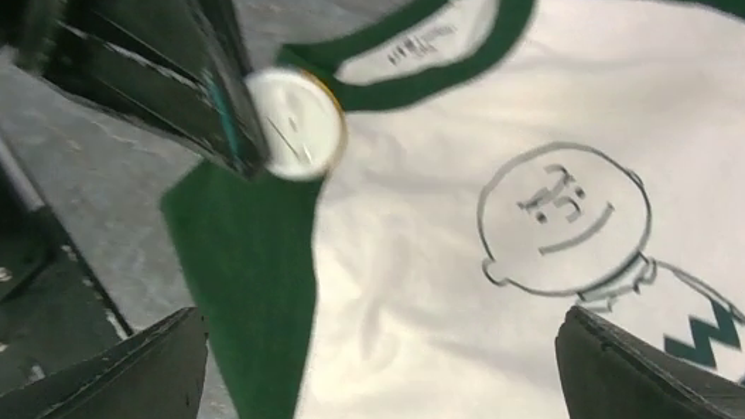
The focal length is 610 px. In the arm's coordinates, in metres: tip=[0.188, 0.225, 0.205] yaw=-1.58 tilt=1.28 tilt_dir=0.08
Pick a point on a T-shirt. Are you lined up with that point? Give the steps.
T-shirt: pixel (666, 105)
Where the gripper would land if lowered straight down: (480, 411)
Error right in the image ≈ 0.115 m
Error up in the image ≈ 0.168 m
Image right, in the arm's axes = (cos(yaw), sin(yaw)) = (cos(-1.58), sin(-1.58)) = (-0.009, -1.000)
Image up, in the arm's axes = (-sin(yaw), cos(yaw)) = (1.000, -0.009)
Move = error right · image right + error up · image up = 0.115 · (-0.009, -1.000) + 0.168 · (1.000, -0.009) = (0.167, -0.117) m
Goal = tip + move = (0.188, 0.225) + (0.167, -0.117) = (0.355, 0.108) m
Length of the move = √(0.167² + (-0.117)²) = 0.204 m
Lined up (within 0.02 m)? 0.204 ≥ 0.02, so no
